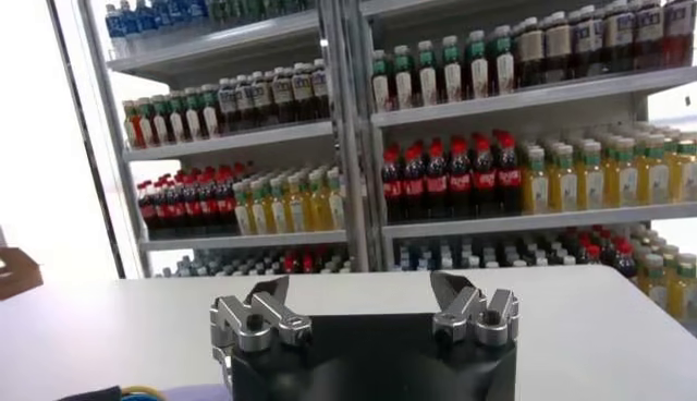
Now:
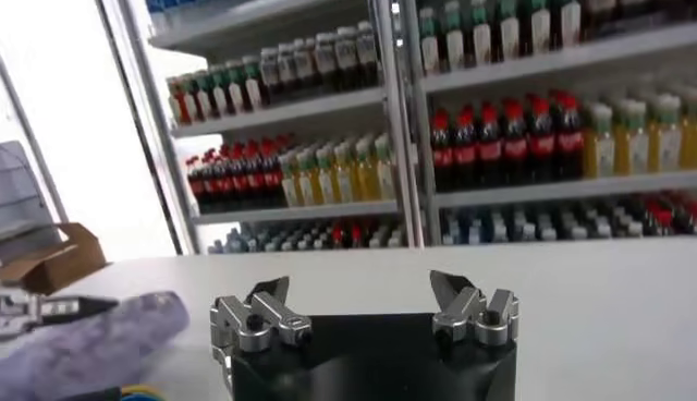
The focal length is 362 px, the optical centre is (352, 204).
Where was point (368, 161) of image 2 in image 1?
[321, 191]
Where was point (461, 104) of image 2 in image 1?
[413, 139]
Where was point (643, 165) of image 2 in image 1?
[572, 202]
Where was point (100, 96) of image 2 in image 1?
[56, 117]
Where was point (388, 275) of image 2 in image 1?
[317, 299]
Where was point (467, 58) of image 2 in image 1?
[415, 97]
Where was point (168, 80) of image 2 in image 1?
[124, 103]
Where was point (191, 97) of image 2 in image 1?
[147, 121]
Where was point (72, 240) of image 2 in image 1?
[8, 267]
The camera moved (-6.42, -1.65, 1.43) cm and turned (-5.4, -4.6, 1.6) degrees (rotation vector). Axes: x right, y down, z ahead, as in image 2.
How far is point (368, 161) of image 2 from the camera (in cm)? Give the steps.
Same point in image 1: (321, 191)
Lens distortion: small
Without the rotation = (321, 191) rotated by (5.4, 4.6, -1.6) degrees = (349, 157)
Parallax in x = 349 − 368 = -19 px
Pixels from centre = 349 − 352 = -3 px
Depth = (focal length × move right − pixels from centre × move ahead) / parallax = (362 × (-6.42) − (-3) × 1.43) / (-19) = (-2324.04 − (-4.29)) / (-19) = -2319.75 / (-19) = 122.1 cm
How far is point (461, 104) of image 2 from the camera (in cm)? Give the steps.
Same point in image 1: (413, 139)
Lens distortion: small
Without the rotation = (413, 139) rotated by (5.4, 4.6, -1.6) degrees = (443, 99)
Parallax in x = 443 − 461 = -18 px
Pixels from centre = 443 − 352 = 91 px
Depth = (focal length × move right − pixels from centre × move ahead) / parallax = (362 × (-6.42) − 91 × 1.43) / (-18) = (-2324.04 − 130.13) / (-18) = -2454.17 / (-18) = 136.3 cm
